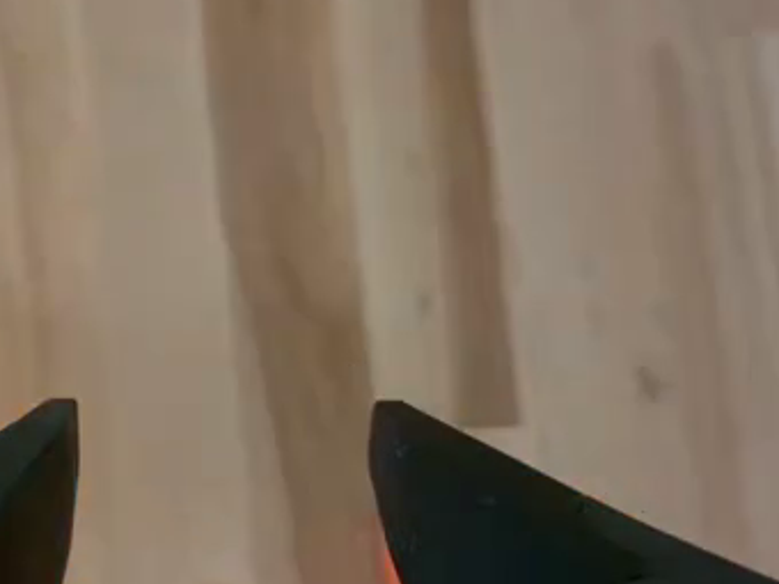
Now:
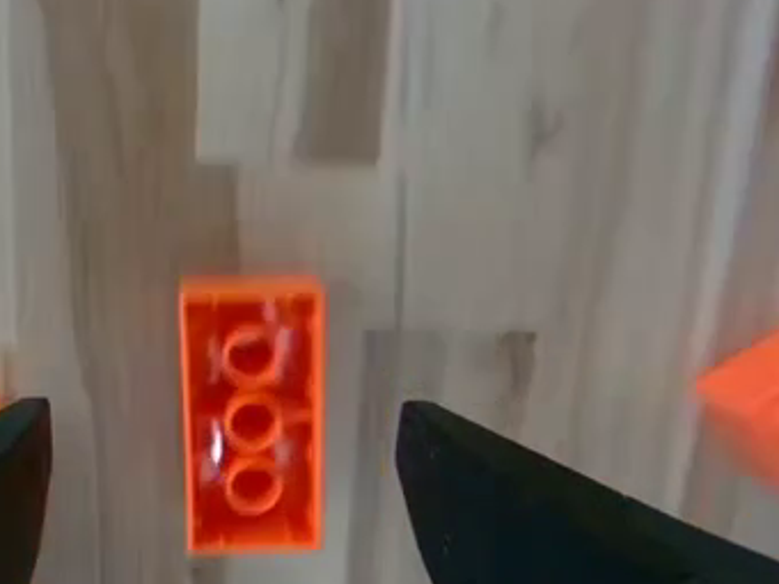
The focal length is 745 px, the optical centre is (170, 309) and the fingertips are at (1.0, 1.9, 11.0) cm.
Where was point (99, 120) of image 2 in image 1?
[302, 409]
